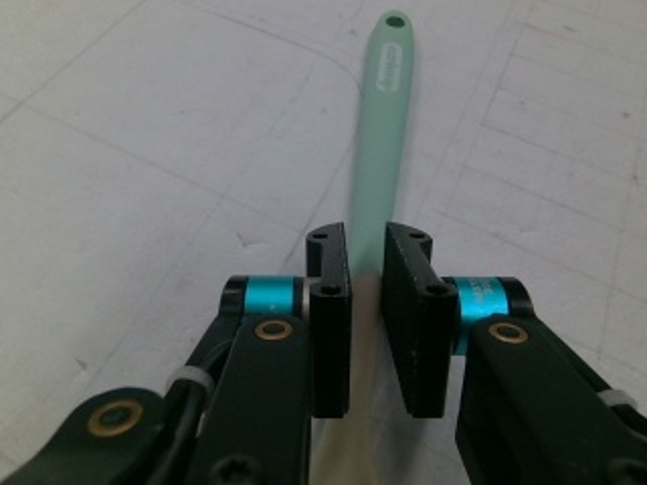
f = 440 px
* **sensor-to-spot at (368, 162) distance (centimetres):** 12.6
* **larger camera distance the spot at (366, 360) or the spot at (282, 188):** spot at (282, 188)
* **distant one of the spot at (423, 213), the spot at (601, 29):** spot at (601, 29)
* **the spot at (443, 174) camera range (centimetres):** 13.0
* **lens-to-spot at (150, 87) distance (centimetres):** 14.2
* **3D dist the spot at (601, 29) to the spot at (366, 360) (centimetres):** 16.8
* **direct distance the spot at (443, 174)–the spot at (282, 188) (centimetres):** 4.8
* **the spot at (423, 213) to the spot at (150, 87) straight line (centimetres):** 9.6
